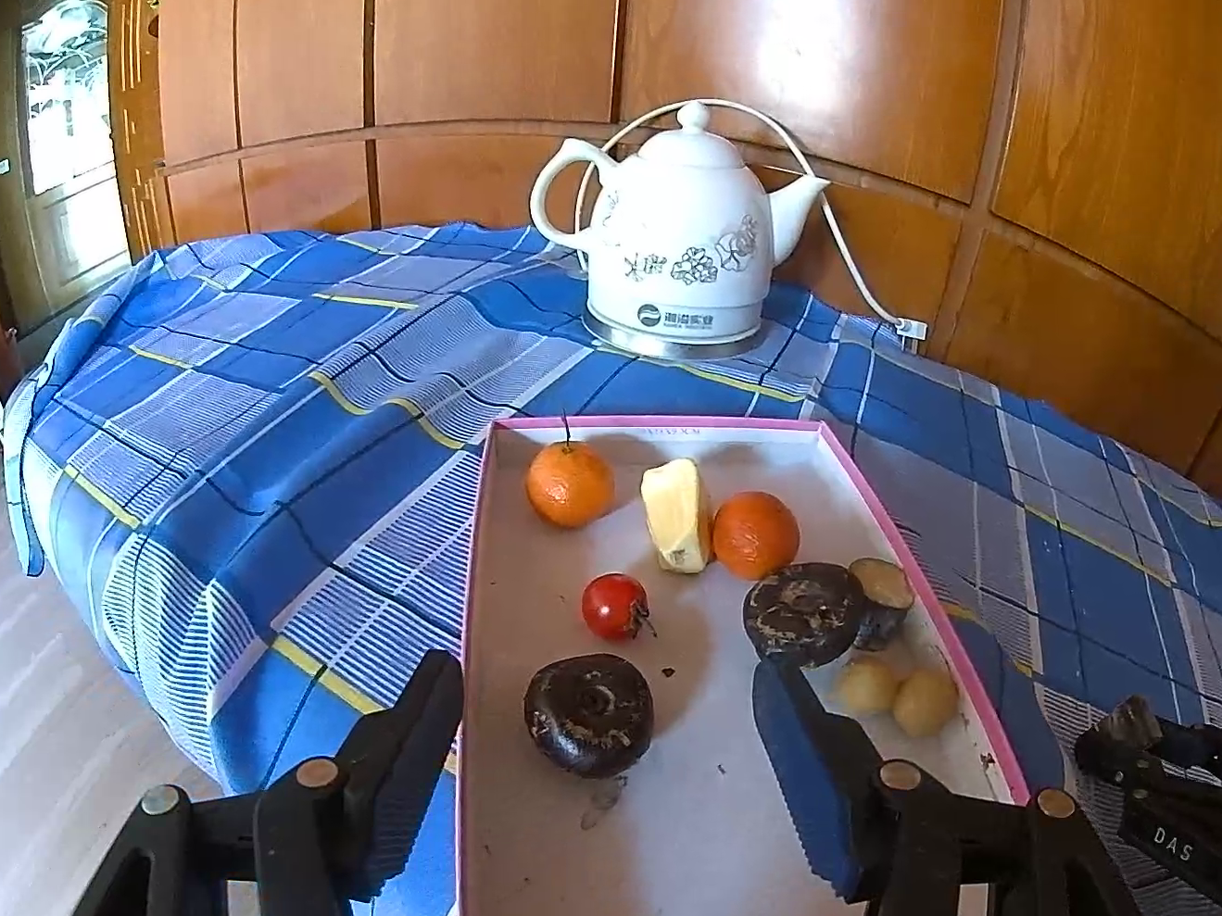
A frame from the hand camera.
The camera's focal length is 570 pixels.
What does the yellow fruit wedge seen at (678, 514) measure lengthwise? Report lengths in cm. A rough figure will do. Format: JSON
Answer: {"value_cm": 5}
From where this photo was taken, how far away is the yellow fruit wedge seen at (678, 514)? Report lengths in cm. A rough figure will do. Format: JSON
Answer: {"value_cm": 24}
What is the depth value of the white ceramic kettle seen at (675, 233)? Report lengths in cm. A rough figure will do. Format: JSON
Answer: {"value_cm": 37}
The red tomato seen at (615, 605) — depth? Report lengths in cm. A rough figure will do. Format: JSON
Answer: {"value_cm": 21}
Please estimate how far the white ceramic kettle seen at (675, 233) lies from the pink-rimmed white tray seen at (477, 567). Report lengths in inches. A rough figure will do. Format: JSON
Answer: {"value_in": 11}
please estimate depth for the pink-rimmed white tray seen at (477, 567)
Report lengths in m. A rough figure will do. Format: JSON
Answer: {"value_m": 0.23}
